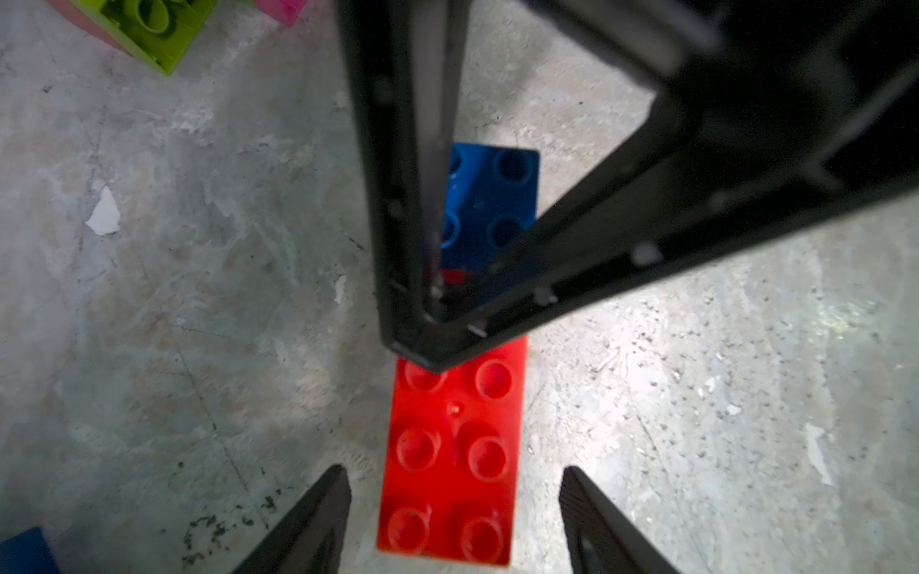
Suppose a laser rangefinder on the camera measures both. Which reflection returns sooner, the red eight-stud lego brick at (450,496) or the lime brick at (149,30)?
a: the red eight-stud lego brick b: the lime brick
a
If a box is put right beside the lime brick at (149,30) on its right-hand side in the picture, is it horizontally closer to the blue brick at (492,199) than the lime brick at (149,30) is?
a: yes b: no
a
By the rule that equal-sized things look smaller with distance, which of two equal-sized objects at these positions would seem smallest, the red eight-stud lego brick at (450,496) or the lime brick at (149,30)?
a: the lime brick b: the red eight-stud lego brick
a
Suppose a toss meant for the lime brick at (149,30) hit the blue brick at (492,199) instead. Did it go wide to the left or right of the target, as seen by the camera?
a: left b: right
b
